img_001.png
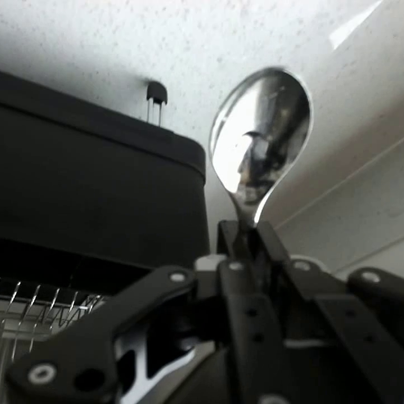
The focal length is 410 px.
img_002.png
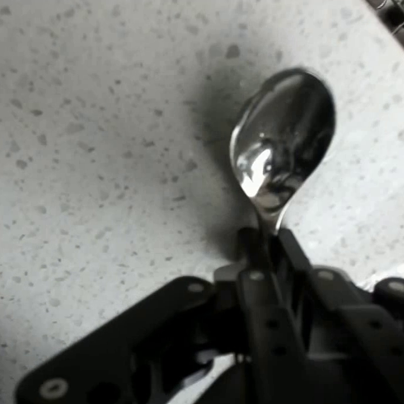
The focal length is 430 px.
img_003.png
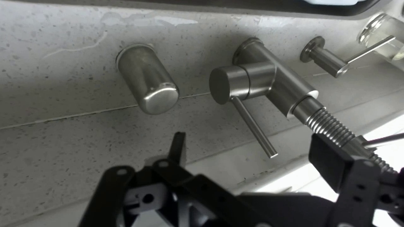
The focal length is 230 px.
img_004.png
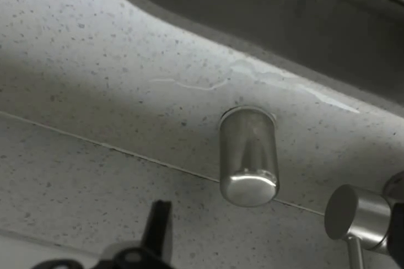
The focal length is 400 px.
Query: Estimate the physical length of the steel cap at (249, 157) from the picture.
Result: 76 mm
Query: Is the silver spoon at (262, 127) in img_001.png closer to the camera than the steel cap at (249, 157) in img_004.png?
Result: Yes
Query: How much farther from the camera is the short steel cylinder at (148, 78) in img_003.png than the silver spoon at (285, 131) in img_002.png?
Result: 82 mm
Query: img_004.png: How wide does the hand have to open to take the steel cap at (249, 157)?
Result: 40 mm
